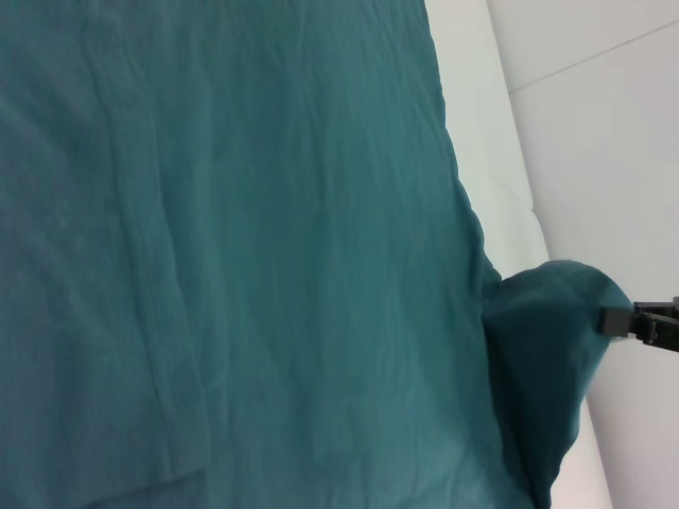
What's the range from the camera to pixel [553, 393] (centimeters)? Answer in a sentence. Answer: The estimated depth of pixel [553, 393] from the camera is 51.4 cm.
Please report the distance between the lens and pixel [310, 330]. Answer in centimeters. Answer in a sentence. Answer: The camera is separated from pixel [310, 330] by 33.4 cm.
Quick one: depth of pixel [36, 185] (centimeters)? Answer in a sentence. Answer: In camera coordinates, pixel [36, 185] has a depth of 22.1 cm.
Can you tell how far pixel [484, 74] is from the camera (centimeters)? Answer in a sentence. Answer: The estimated depth of pixel [484, 74] from the camera is 85.3 cm.
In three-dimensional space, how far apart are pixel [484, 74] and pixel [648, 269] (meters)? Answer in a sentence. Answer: Pixel [484, 74] and pixel [648, 269] are 0.321 m apart.
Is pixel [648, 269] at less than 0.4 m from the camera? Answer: no
